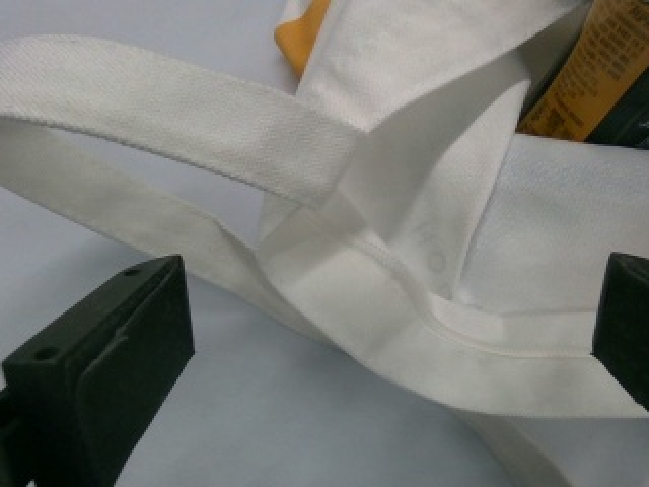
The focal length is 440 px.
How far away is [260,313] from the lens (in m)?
0.180

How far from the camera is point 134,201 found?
0.554ft

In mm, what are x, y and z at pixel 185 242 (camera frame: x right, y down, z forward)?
(-54, 0, 175)

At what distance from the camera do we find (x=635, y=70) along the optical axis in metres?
0.124

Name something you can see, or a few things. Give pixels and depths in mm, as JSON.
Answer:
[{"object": "strap", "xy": [151, 112], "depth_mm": 101}]

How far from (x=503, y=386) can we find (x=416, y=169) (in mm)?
78

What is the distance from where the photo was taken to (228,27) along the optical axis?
0.252 metres

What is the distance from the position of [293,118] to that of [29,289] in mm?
138

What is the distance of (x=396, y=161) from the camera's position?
15.9cm

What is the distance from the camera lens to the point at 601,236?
149 mm

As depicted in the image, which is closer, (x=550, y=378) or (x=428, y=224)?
(x=550, y=378)

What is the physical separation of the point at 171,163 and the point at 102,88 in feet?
0.358

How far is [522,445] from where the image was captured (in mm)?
160

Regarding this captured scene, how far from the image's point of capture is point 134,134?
0.326ft

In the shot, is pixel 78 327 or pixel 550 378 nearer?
pixel 78 327

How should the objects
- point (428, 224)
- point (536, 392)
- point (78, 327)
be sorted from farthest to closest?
point (428, 224) > point (536, 392) > point (78, 327)

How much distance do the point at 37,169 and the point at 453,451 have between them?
0.574ft

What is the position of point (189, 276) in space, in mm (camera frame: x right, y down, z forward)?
(-55, 14, 184)
